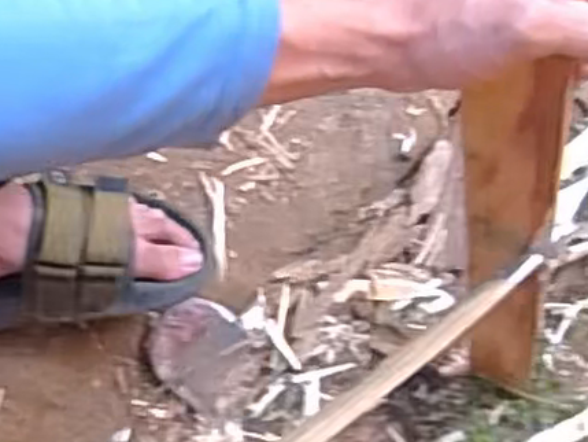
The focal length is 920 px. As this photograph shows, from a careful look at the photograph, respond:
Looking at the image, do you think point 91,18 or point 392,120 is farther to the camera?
point 392,120

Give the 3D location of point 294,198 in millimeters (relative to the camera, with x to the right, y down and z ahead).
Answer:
(0, -19, 760)

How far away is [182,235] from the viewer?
680 millimetres

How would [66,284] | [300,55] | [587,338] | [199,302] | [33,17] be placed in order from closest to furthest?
[33,17] < [300,55] < [66,284] < [199,302] < [587,338]

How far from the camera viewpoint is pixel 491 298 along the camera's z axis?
51.0 centimetres

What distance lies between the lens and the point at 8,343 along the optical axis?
68.4 centimetres

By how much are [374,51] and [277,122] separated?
0.375m

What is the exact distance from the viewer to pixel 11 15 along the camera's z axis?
344 millimetres

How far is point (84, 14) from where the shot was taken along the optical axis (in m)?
0.356

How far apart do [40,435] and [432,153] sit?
39.4 centimetres

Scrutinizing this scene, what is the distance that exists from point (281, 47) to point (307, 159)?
0.380 m

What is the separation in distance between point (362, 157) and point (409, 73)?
14.77 inches

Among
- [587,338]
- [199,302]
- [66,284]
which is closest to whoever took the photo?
[66,284]

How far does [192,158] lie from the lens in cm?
74.8

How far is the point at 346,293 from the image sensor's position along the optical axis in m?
0.780

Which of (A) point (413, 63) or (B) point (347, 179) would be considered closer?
(A) point (413, 63)

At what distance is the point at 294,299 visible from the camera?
0.772m

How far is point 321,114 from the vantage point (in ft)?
2.556

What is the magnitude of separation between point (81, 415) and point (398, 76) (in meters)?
0.430

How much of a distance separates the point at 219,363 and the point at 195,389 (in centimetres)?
2.8

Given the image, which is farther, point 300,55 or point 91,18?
point 300,55

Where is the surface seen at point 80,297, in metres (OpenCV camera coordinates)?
(-0.150, 0.053, 0.645)

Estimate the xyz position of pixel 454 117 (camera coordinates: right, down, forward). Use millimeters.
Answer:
(139, -90, 800)
